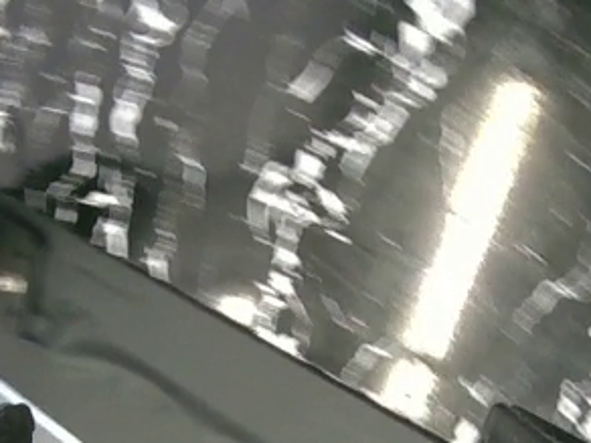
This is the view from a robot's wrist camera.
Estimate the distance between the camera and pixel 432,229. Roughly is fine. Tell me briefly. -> The depth at pixel 432,229 is 35 centimeters.
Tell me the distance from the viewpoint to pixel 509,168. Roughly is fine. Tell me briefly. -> Judging by eye, pixel 509,168 is 33 centimeters from the camera.
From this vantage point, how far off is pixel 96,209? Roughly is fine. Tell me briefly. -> The distance from the camera to pixel 96,209 is 47 centimeters.
